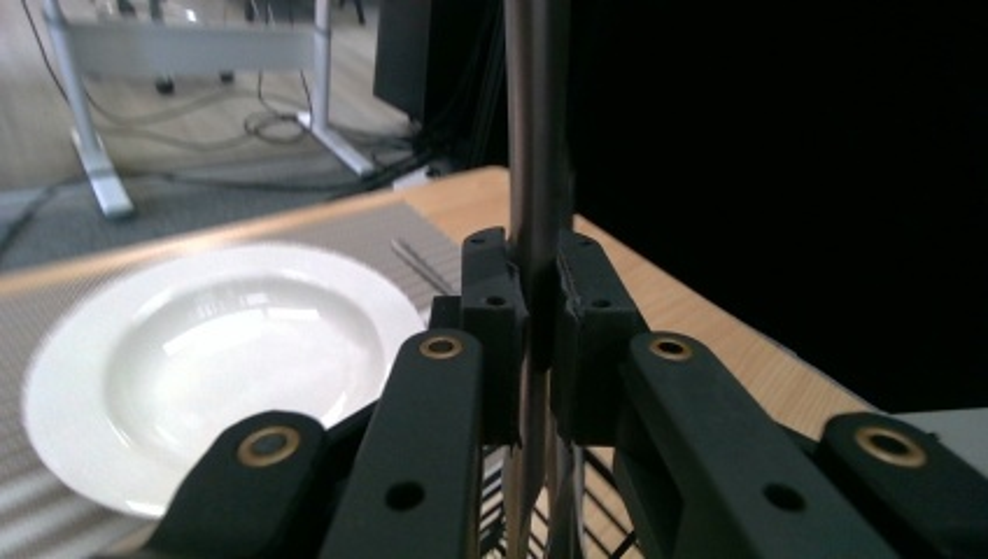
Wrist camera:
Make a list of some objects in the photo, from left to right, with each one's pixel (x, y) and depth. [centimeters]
- gray placemat: [40, 515]; 24.0 cm
- white metal desk frame: [80, 47]; 143.5 cm
- white plate: [124, 394]; 27.7 cm

